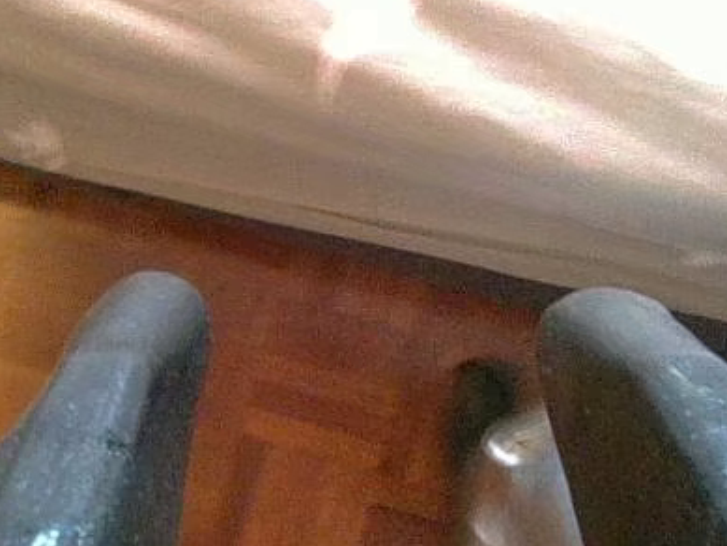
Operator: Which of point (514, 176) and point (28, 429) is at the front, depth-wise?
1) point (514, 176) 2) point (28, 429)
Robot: 2)
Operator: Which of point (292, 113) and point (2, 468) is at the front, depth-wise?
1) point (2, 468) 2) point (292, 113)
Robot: 1)
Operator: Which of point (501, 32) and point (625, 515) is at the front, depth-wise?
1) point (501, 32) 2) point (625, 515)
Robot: 2)
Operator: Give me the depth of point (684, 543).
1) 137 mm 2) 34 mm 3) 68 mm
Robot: 3)
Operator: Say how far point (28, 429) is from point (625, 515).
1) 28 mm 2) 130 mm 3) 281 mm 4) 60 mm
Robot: 4)
